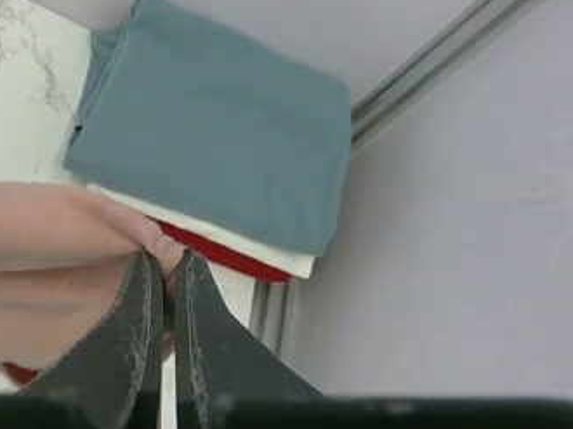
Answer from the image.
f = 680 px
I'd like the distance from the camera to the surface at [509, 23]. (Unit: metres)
0.644 m
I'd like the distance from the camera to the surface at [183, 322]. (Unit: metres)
0.104 m
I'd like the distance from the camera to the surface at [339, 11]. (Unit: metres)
0.687 m
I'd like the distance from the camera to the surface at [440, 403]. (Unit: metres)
0.036 m
